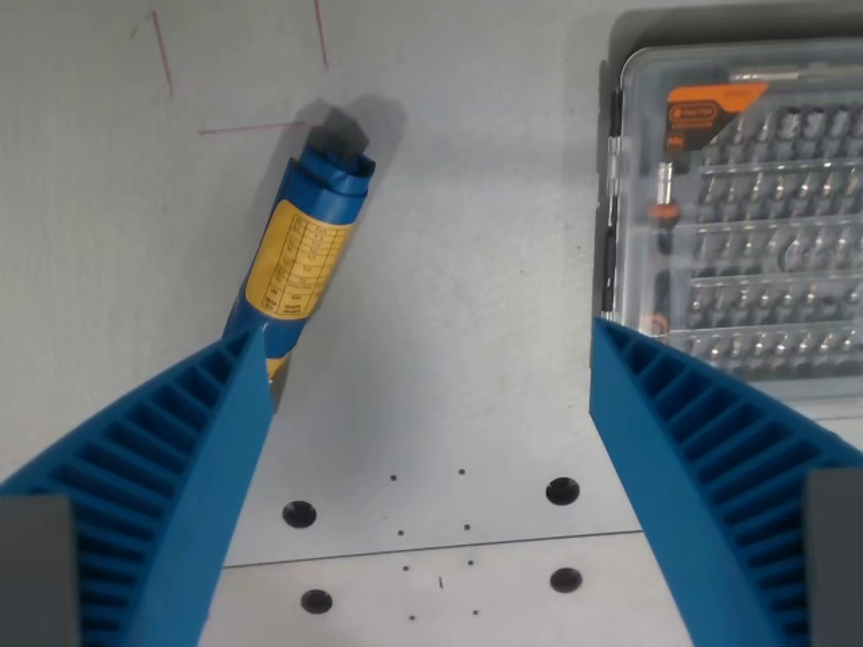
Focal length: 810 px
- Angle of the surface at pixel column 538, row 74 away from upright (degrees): 90°
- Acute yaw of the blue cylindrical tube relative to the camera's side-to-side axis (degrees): 65°
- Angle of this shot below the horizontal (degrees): 64°
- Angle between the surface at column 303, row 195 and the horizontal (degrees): 37°
